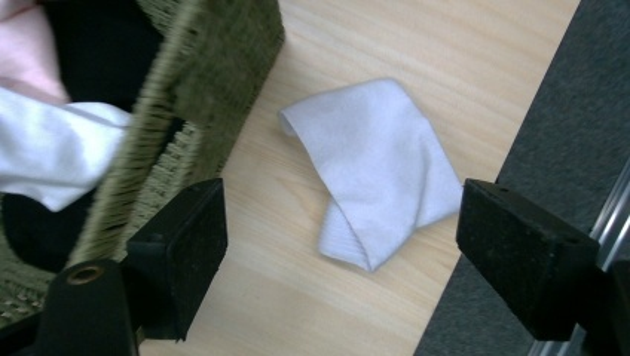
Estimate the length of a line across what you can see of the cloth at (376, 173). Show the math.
Real size ≈ 11.2 cm
Edge pixels: (350, 86), (399, 246)
Size in the image = √((399 − 350)² + (246 − 86)²) = 167 px
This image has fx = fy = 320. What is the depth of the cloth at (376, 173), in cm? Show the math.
Distance = focal length × real size ÷ size in the image = 320 × 11.2 ÷ 167 = 21.5 cm
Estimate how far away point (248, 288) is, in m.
0.238
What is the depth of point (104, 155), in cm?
21.3
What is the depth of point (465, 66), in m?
0.231
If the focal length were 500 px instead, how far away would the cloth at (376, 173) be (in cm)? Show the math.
Distance = focal length × real size ÷ size in the image = 500 × 11.2 ÷ 167 = 33.5 cm
